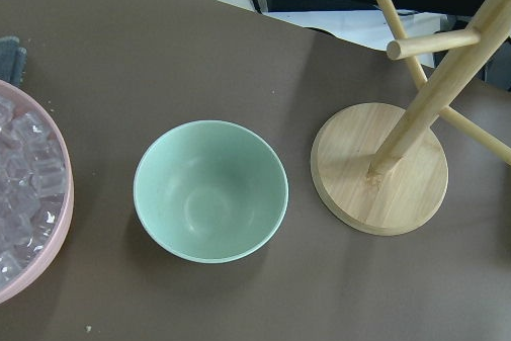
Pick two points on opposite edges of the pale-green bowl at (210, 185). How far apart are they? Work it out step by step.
Real size ≈ 13.3 cm
Edge pixels: (134, 191), (287, 191)
Size in pixels = 287 - 134 = 153 px
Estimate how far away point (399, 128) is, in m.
0.413
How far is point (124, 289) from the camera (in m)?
0.429
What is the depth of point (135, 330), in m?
0.419
